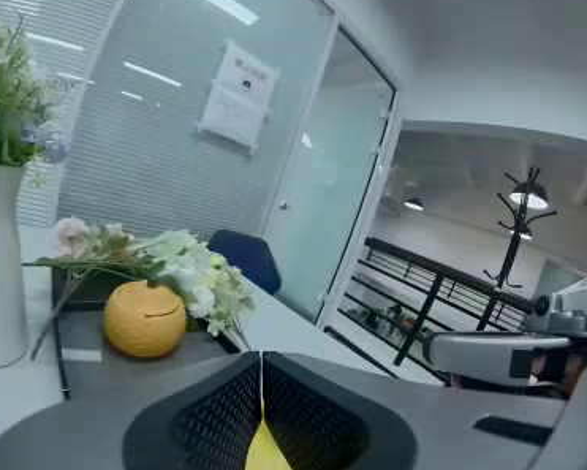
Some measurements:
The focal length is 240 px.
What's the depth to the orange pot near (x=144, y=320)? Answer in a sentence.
Its depth is about 20.9 centimeters.
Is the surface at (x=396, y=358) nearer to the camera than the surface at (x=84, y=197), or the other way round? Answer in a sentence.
It's the surface at (x=84, y=197).
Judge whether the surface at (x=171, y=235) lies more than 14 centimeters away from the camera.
yes
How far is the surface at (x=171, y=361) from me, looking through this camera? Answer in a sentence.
It's about 23.4 centimeters away.
